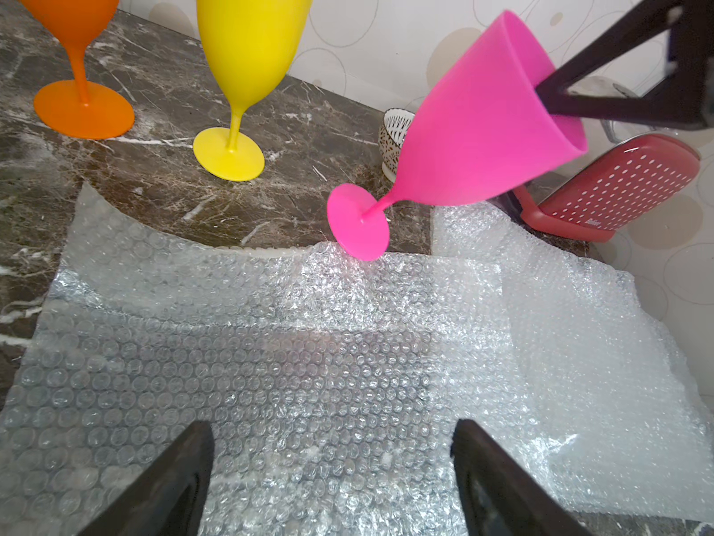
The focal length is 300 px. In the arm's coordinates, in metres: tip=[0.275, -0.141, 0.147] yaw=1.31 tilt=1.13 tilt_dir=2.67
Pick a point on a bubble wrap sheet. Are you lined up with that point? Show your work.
Bubble wrap sheet: at (333, 358)
Spot straight below the gripper: (244, 467)
Offset right in the image ≈ 0.064 m
Offset up in the image ≈ 0.078 m
Image right, in the arm's axes = (cos(yaw), sin(yaw)) = (cos(1.31), sin(1.31)) = (0.258, 0.966)
Image up, in the arm's axes = (-sin(yaw), cos(yaw)) = (-0.966, 0.258)
Move = offset right × image right + offset up × image up = 0.064 × (0.258, 0.966) + 0.078 × (-0.966, 0.258) = (-0.059, 0.082) m
New position = tip + move = (0.275, -0.141) + (-0.059, 0.082) = (0.216, -0.059) m
Distance to move = √((-0.059)² + 0.082²) = 0.101 m
Lined up (within 0.02 m)? 0.101 ≥ 0.02, so no
